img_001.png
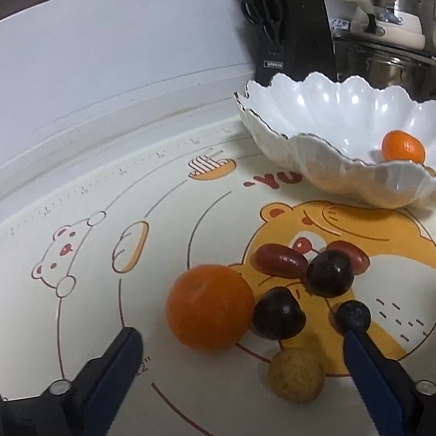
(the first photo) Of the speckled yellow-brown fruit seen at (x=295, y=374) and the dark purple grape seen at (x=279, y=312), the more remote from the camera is the dark purple grape.
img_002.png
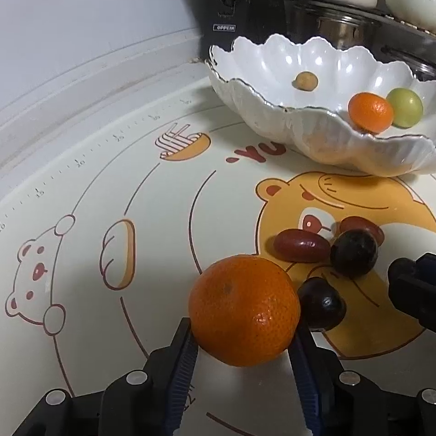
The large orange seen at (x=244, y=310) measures 42mm across.
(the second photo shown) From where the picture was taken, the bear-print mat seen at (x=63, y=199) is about 200mm away.
